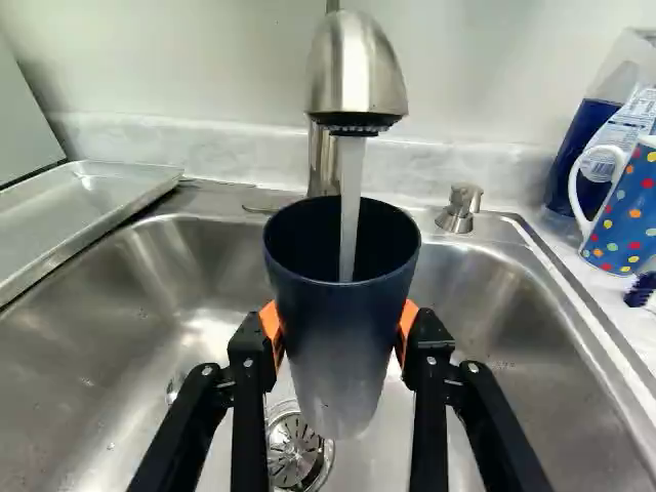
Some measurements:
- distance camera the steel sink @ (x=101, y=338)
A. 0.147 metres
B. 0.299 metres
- B
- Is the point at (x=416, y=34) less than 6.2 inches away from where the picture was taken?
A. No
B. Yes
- A
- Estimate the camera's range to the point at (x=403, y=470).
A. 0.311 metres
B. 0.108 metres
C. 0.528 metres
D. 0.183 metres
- A
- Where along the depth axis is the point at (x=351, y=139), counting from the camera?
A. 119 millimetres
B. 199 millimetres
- A
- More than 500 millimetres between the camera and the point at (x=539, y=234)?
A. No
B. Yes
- A
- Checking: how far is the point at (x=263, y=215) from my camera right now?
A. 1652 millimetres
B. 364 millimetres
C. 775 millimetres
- B
